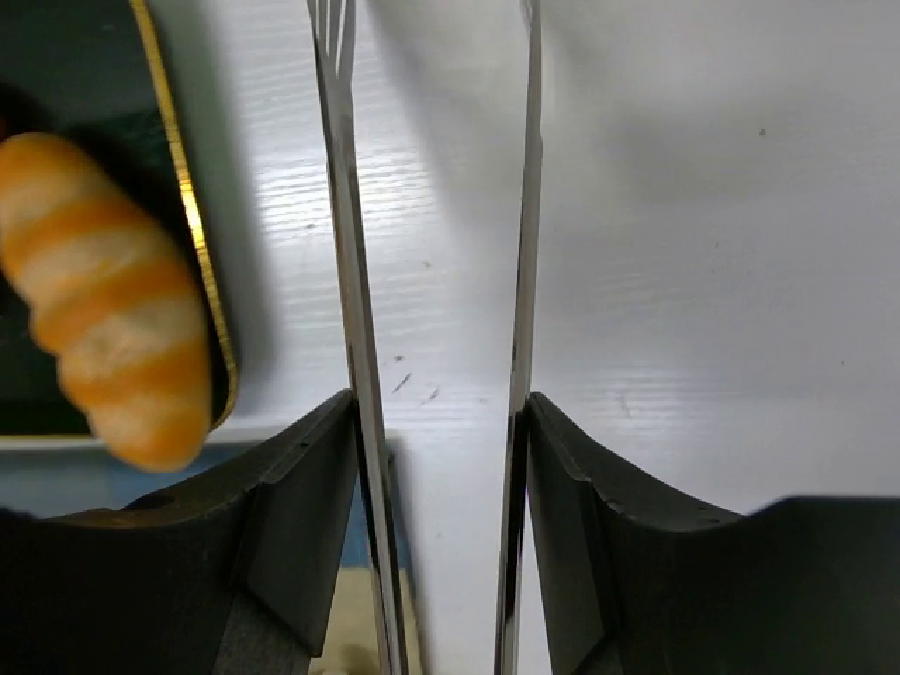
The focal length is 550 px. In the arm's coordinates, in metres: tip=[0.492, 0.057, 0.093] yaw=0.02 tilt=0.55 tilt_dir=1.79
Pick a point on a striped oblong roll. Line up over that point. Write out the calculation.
Striped oblong roll: at (107, 287)
Going straight down, the gripper lands at: (471, 319)
Offset right in the picture ≈ -0.120 m
Offset up in the picture ≈ 0.020 m
Picture right, in the arm's axes = (cos(yaw), sin(yaw)) = (cos(0.02), sin(0.02)) = (1.000, 0.020)
Picture up, in the arm's axes = (-sin(yaw), cos(yaw)) = (-0.020, 1.000)
Move = offset right × picture right + offset up × picture up = -0.120 × (1.000, 0.020) + 0.020 × (-0.020, 1.000) = (-0.120, 0.018) m
Goal = tip + move = (0.492, 0.057) + (-0.120, 0.018) = (0.372, 0.075) m
Distance to move = √((-0.120)² + 0.018²) = 0.121 m
Lined up already (within 0.02 m)? 0.121 ≥ 0.02, so no
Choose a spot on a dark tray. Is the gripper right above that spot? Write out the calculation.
Dark tray: at (82, 78)
Going straight down, the gripper lands at: (471, 319)
Offset right in the picture ≈ -0.142 m
Offset up in the picture ≈ 0.089 m
Picture right, in the arm's axes = (cos(yaw), sin(yaw)) = (cos(0.02), sin(0.02)) = (1.000, 0.020)
Picture up, in the arm's axes = (-sin(yaw), cos(yaw)) = (-0.020, 1.000)
Move = offset right × picture right + offset up × picture up = -0.142 × (1.000, 0.020) + 0.089 × (-0.020, 1.000) = (-0.144, 0.086) m
Goal = tip + move = (0.492, 0.057) + (-0.144, 0.086) = (0.348, 0.143) m
Distance to move = √((-0.144)² + 0.086²) = 0.168 m
Lined up (within 0.02 m)? 0.168 ≥ 0.02, so no
